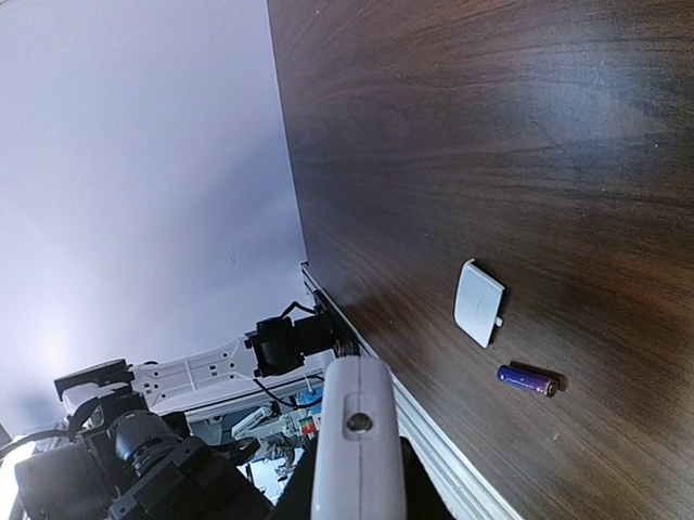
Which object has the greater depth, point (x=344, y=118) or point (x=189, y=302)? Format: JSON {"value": "point (x=189, y=302)"}
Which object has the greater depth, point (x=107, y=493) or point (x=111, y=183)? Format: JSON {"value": "point (x=111, y=183)"}
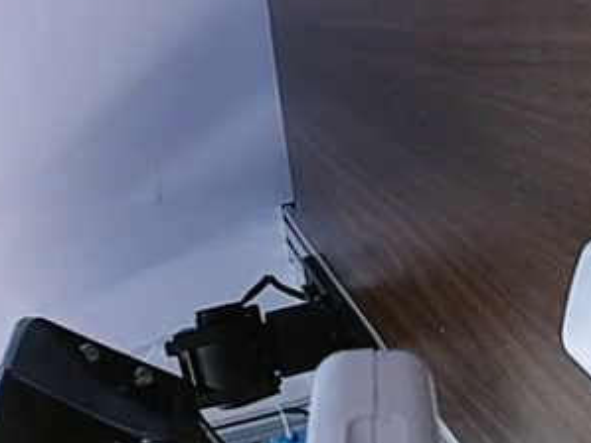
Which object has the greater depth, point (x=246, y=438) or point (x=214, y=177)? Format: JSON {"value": "point (x=246, y=438)"}
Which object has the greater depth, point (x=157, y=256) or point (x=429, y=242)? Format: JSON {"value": "point (x=157, y=256)"}
